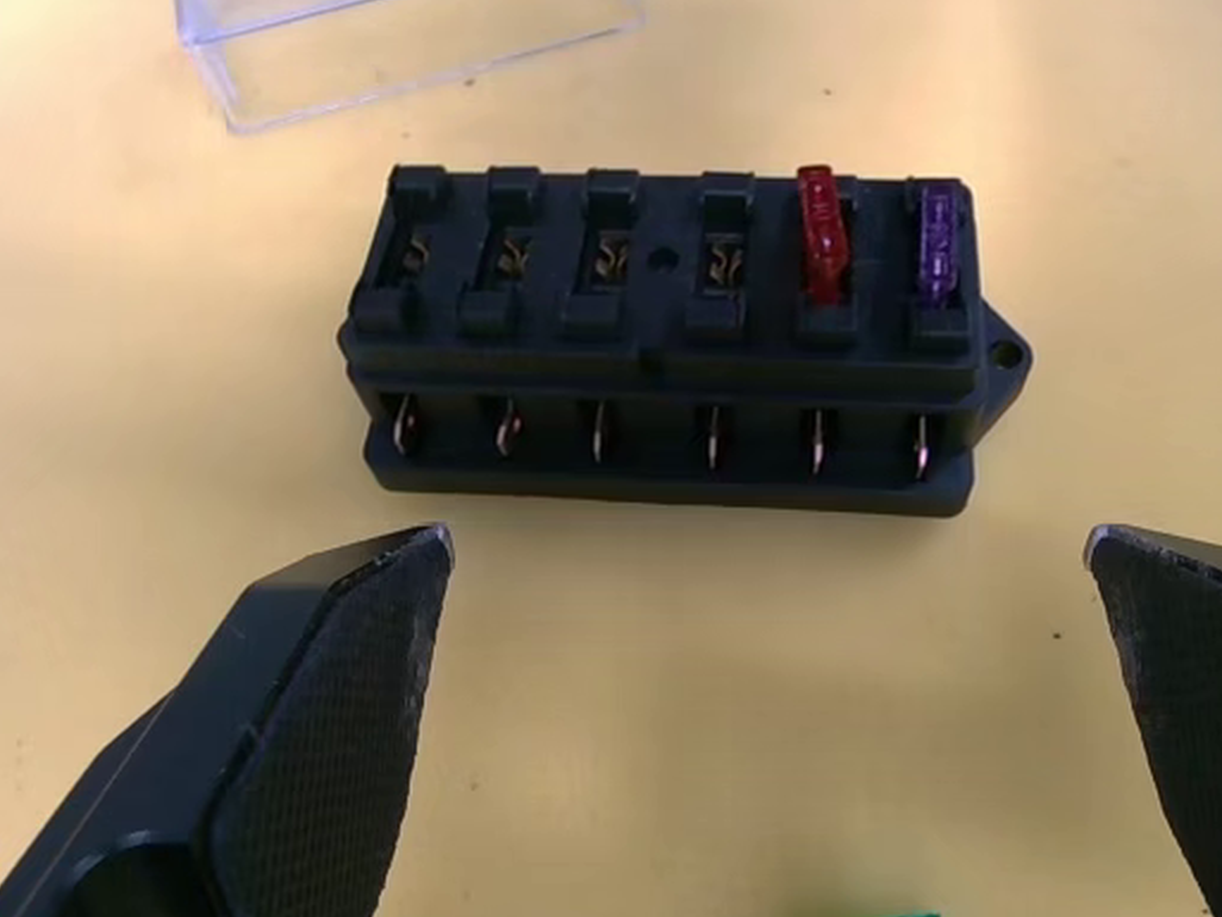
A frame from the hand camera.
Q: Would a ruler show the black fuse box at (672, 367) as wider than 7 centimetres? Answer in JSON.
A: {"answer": false}
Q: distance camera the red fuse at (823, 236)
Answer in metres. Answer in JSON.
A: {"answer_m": 0.125}
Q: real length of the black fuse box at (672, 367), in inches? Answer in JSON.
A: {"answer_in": 3.9}
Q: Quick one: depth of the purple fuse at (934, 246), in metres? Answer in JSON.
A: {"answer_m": 0.124}
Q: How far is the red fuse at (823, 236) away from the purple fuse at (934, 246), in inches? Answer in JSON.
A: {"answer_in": 0.6}
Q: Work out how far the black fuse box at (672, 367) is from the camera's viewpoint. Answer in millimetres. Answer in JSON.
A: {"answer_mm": 125}
